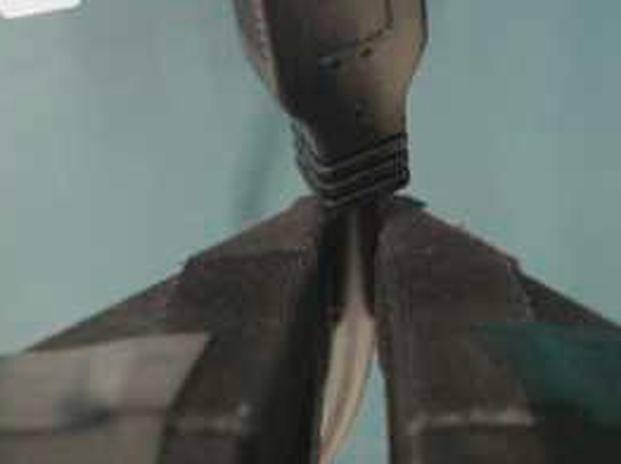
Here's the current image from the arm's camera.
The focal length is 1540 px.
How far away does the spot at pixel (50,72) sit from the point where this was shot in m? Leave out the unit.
0.241
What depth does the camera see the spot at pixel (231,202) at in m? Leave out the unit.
0.263
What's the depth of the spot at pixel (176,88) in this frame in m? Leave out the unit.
0.247
